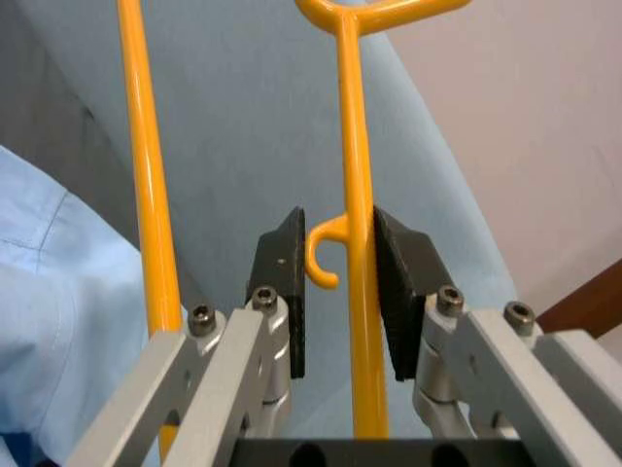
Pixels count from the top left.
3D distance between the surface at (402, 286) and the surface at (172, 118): 17in
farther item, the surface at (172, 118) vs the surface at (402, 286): the surface at (172, 118)
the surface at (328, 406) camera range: 18in
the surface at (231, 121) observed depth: 17in
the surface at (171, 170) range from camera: 18in
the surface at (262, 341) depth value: 3in
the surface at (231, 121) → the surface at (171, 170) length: 4in
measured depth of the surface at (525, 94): 19in
